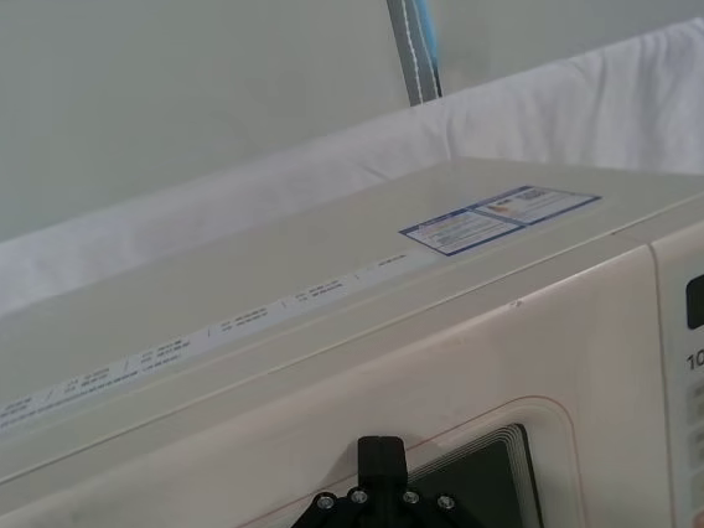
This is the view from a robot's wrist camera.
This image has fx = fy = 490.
distance camera to pixel (x=187, y=419) ... 172 mm
distance camera to pixel (x=11, y=176) ... 663 mm
distance camera to pixel (x=668, y=149) ... 631 mm
distance camera to pixel (x=647, y=86) ... 611 mm
